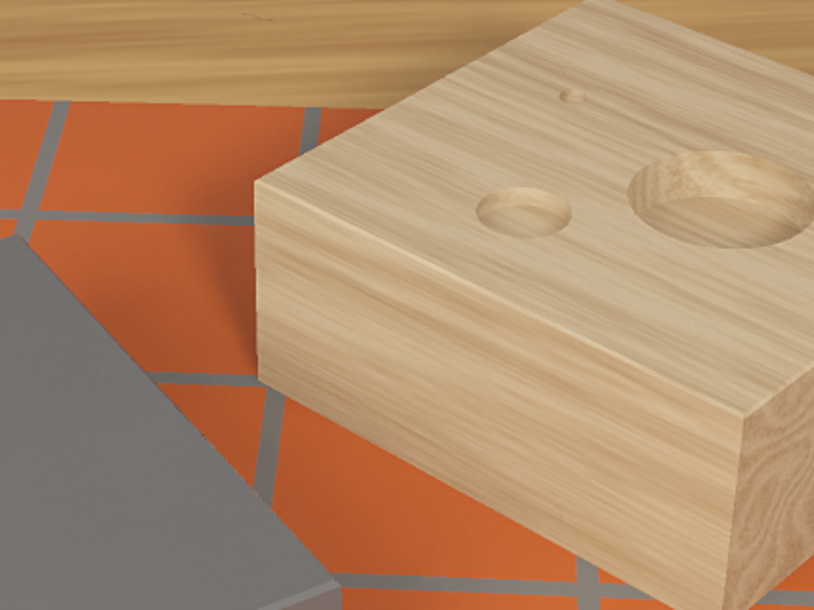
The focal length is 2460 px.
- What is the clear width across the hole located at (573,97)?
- 0.2 inches
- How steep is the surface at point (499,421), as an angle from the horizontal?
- 90 deg
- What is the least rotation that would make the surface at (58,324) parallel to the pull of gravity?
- 90 deg
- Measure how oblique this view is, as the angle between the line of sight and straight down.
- 56 deg
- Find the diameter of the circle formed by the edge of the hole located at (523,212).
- 0.6 inches
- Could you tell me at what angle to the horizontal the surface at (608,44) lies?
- 0 deg
